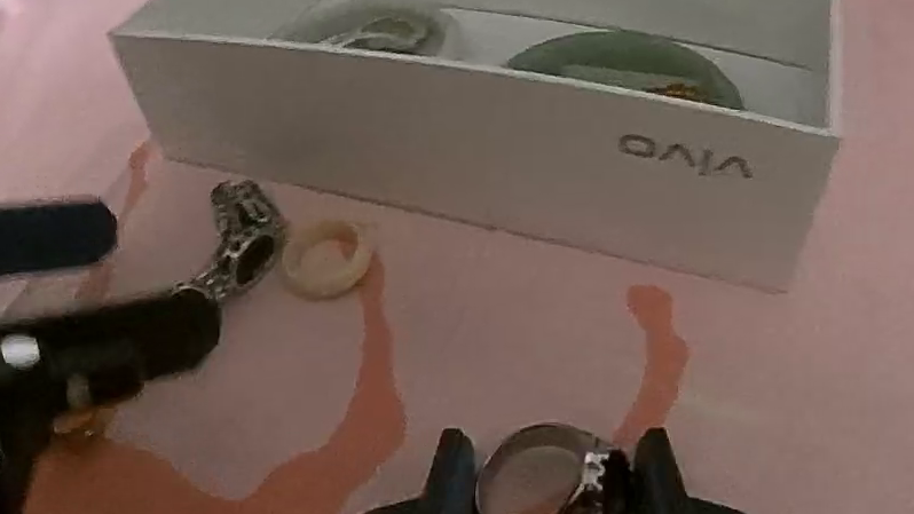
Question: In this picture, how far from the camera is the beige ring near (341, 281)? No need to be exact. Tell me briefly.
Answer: Looks like 16 cm.

